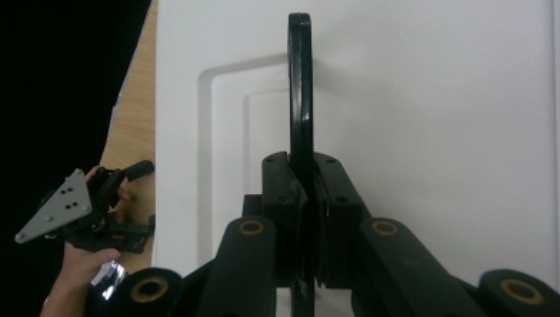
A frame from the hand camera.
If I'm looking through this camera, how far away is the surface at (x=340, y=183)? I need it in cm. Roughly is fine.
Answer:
9 cm
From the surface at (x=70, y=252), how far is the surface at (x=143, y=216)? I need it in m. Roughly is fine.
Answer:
0.10 m
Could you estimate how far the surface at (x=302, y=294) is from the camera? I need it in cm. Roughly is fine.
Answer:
9 cm
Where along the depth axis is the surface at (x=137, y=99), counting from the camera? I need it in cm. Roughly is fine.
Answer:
49 cm
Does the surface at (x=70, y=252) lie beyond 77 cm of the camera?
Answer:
no
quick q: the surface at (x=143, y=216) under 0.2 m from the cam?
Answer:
no
